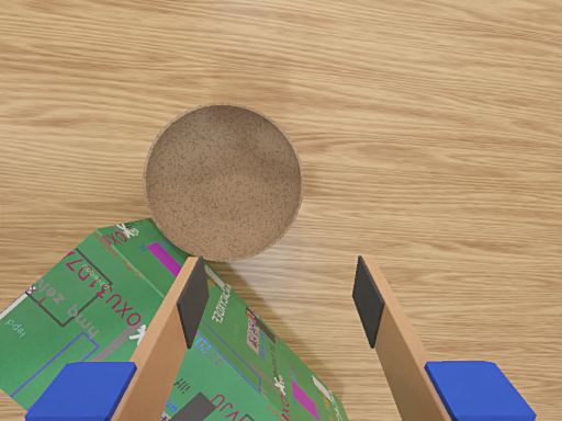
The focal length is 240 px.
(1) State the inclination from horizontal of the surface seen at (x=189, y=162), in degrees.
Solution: ~34 deg
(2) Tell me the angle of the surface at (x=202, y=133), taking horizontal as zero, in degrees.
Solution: ~44 deg
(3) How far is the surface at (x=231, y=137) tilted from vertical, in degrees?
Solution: ~55 deg
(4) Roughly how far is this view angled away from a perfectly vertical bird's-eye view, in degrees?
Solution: ~6 deg
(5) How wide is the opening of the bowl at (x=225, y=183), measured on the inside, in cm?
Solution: ~11.4 cm
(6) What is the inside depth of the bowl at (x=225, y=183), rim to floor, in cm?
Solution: ~3.4 cm
